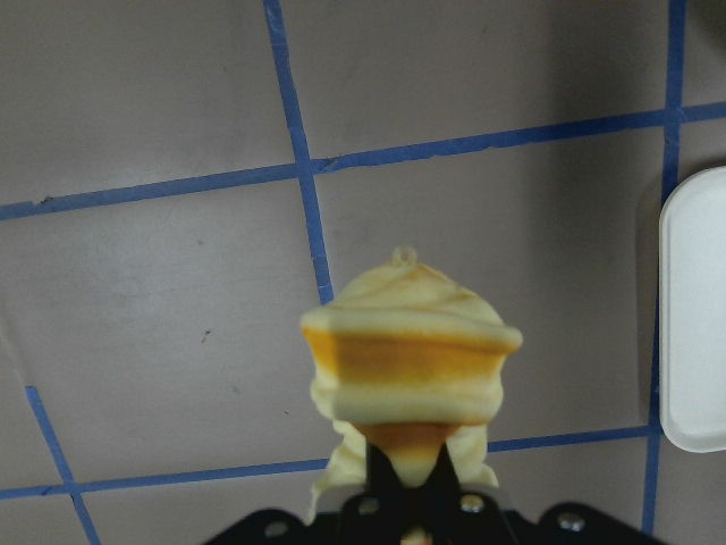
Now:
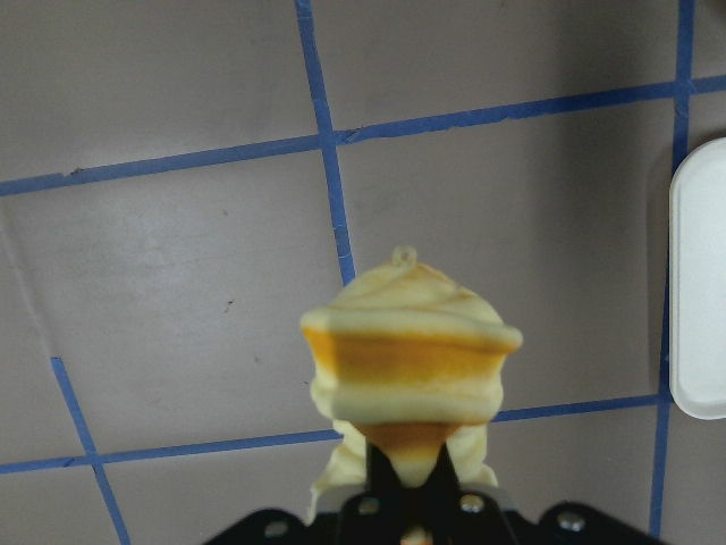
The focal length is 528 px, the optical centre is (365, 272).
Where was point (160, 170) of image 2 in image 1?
[133, 199]
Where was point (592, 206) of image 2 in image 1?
[579, 236]
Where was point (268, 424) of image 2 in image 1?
[248, 454]
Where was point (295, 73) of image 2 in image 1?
[270, 100]
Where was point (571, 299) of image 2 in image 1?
[558, 330]
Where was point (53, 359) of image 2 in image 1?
[28, 388]
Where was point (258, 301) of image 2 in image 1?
[235, 331]
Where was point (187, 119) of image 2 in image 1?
[160, 147]
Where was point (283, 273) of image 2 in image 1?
[260, 303]
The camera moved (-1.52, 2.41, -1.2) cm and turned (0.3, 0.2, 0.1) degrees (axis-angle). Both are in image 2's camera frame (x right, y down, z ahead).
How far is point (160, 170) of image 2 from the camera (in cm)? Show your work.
Match in image 1: (133, 199)
Lens distortion: small
With the camera's turn undone = (133, 199) rotated by (-0.3, -0.2, -0.1) degrees = (131, 202)
Parallax in y = 202 - 170 = 32 px
Pixels from centre = 202 - 272 = -70 px
Depth = (focal length · move down - pixels from centre · move ahead) / parallax = (528 · 2.41 - (-70) · (-1.2)) / 32 = (1272.48 - 84) / 32 = 1188.48 / 32 = 37.1 cm
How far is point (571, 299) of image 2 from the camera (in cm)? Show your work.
Match in image 1: (558, 330)
Lens distortion: small
With the camera's turn undone = (558, 330) rotated by (-0.3, -0.2, -0.1) degrees = (556, 332)
Parallax in y = 332 - 299 = 33 px
Pixels from centre = 332 - 272 = 60 px
Depth = (focal length · move down - pixels from centre · move ahead) / parallax = (528 · 2.41 - 60 · (-1.2)) / 33 = (1272.48 - (-72)) / 33 = 1344.48 / 33 = 40.7 cm
